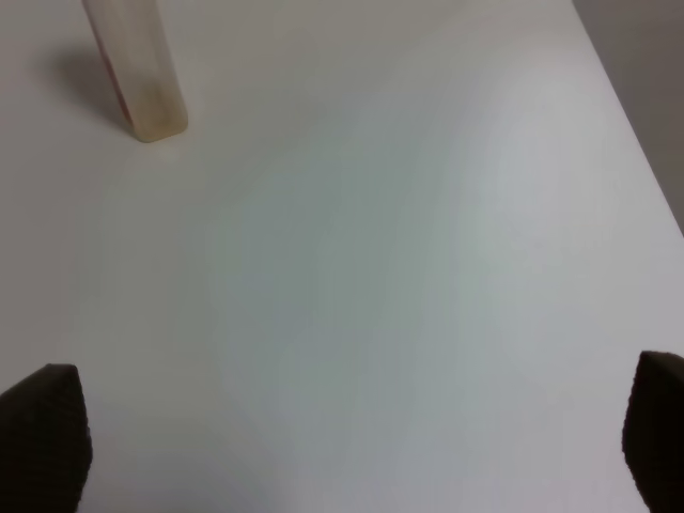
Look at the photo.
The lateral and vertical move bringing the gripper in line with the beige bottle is 137 mm to the left and 54 mm up.
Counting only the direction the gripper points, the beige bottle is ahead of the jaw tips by 334 mm.
